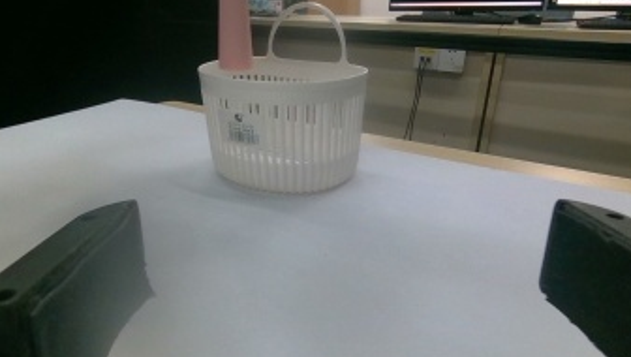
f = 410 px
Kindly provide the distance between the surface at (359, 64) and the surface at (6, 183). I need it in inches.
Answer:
53.5
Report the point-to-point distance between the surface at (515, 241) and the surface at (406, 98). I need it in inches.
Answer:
51.7
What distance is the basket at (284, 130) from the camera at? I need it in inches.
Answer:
13.1
